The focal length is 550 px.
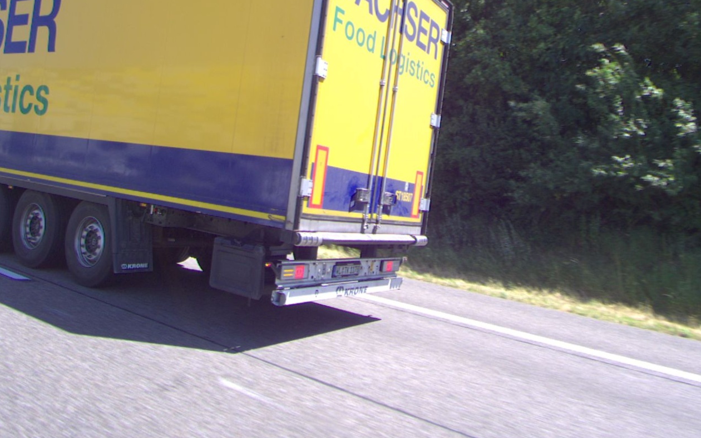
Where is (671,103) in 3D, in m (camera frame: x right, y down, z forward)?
(7.31, -2.53, 12.12)

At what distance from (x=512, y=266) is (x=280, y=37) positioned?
9592 mm

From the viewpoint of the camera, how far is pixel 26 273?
279 inches

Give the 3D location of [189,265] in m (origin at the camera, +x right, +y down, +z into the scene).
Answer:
(-1.68, 0.47, 5.85)

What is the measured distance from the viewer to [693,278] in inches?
460

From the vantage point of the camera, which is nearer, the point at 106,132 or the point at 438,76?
the point at 438,76

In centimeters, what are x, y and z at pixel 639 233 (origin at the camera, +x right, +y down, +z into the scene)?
(749, 35, 1392)

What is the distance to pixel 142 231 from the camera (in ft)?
20.4

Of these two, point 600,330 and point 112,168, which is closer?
point 112,168

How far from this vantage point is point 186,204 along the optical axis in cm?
563

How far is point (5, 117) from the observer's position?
25.5 feet

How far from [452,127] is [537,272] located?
332 inches

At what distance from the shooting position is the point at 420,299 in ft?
18.3

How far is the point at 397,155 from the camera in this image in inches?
182

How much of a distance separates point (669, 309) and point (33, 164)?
1133 centimetres

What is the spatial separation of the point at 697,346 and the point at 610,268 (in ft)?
15.3

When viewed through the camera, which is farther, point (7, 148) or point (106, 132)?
point (7, 148)

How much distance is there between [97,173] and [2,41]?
310 centimetres

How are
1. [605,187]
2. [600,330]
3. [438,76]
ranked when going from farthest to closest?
[605,187]
[600,330]
[438,76]

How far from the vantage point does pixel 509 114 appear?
15.0 metres

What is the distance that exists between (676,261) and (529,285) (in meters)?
3.68

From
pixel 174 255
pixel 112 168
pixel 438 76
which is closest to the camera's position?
pixel 438 76

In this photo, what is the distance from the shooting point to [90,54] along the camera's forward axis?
6.69 meters
